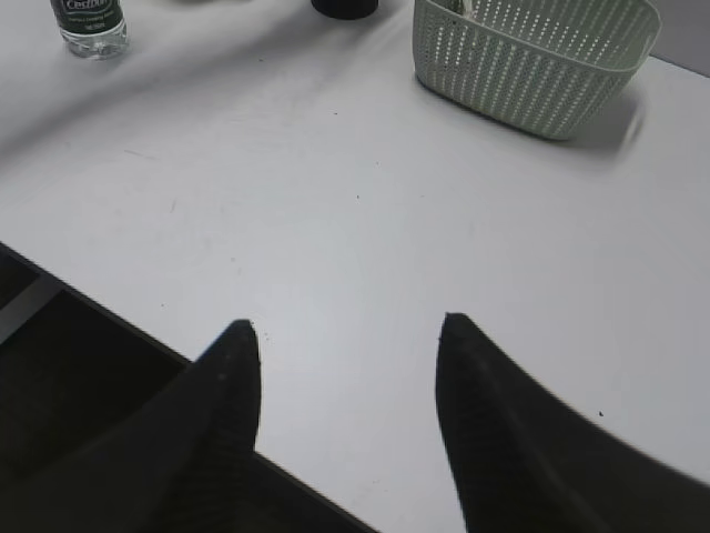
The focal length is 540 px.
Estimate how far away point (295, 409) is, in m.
0.335
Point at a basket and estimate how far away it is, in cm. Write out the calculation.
Pixel: (536, 66)
Endpoints: (416, 69), (637, 69)
Apparent span = 637 - 416 = 221 px
True span ≈ 19.0 cm
Depth = focal length · true span / apparent span = 540 · 19.0 / 221 = 46.4 cm
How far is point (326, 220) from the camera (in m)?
0.426
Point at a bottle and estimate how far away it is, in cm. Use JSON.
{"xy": [92, 24], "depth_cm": 50.0}
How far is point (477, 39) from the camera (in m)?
0.459
